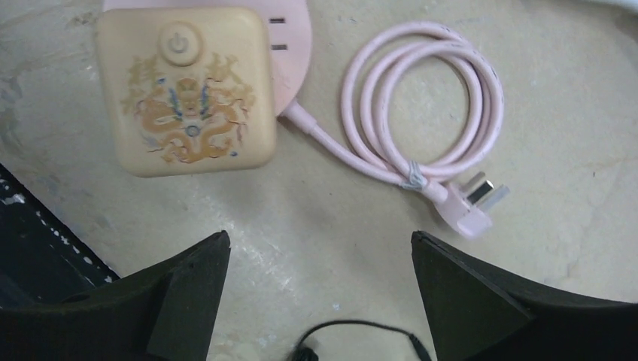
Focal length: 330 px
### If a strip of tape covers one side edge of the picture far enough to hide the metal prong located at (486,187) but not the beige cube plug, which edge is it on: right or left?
Right

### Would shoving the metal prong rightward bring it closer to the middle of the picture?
No

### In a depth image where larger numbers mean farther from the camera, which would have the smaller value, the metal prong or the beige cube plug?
The beige cube plug

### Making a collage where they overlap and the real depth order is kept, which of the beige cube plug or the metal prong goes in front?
The beige cube plug

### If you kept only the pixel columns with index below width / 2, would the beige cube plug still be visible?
Yes

